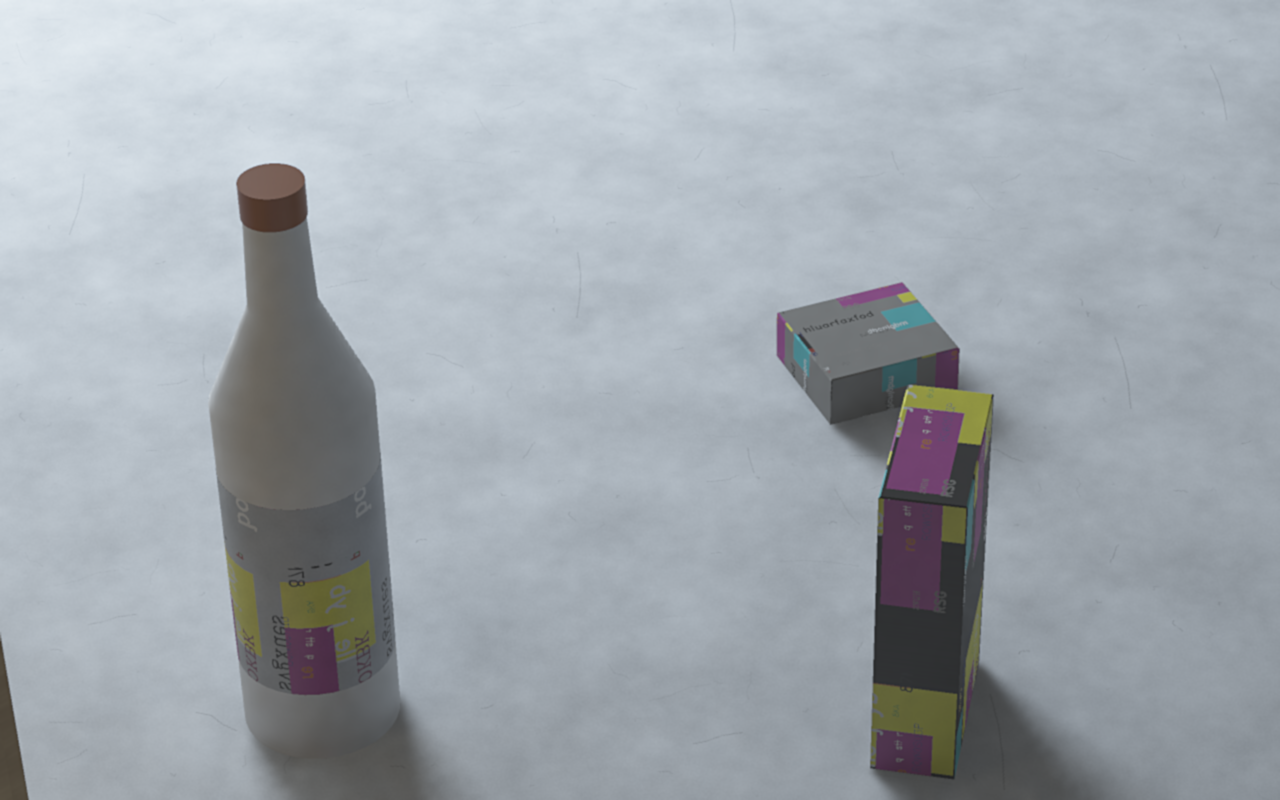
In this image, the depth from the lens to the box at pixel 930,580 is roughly 1.5m.
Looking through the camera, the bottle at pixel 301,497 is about 1.5m away.
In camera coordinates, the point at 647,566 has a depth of 1.7m.
